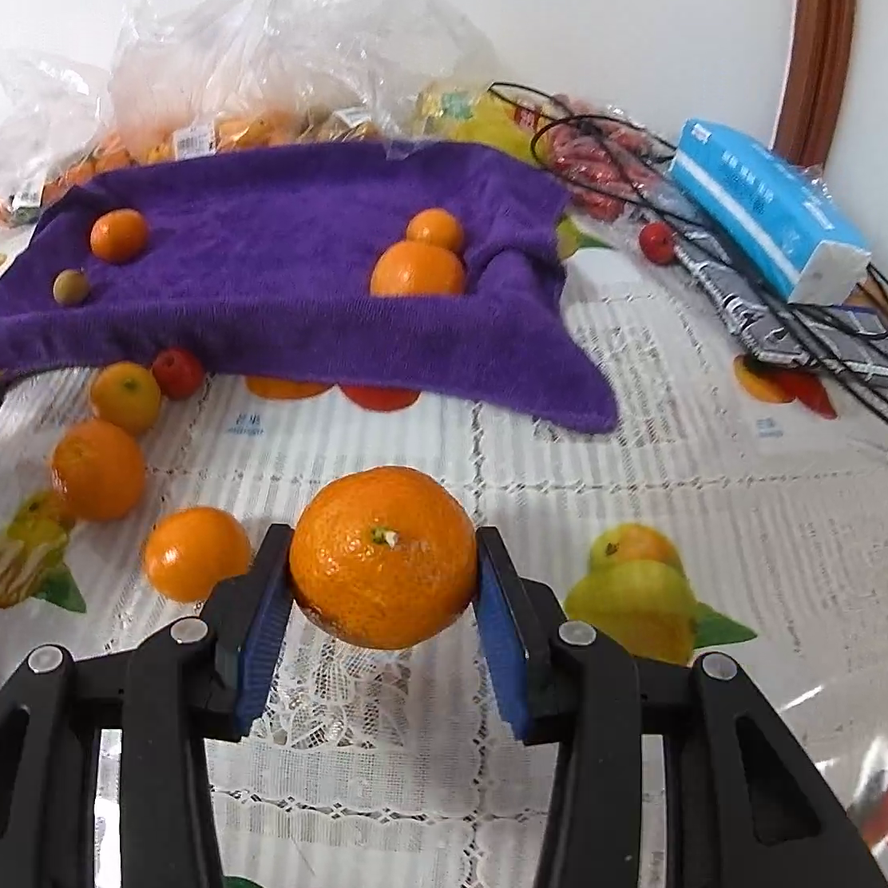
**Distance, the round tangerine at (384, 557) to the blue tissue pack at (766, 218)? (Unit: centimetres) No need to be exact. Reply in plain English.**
As the crow flies, the round tangerine at (384, 557) to the blue tissue pack at (766, 218) is 32 cm.

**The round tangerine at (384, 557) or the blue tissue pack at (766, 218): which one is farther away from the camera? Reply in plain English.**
Between the round tangerine at (384, 557) and the blue tissue pack at (766, 218), the greater distance from the camera belongs to the blue tissue pack.

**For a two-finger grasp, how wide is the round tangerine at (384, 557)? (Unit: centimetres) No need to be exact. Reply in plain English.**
The width of the round tangerine at (384, 557) is 4 cm.

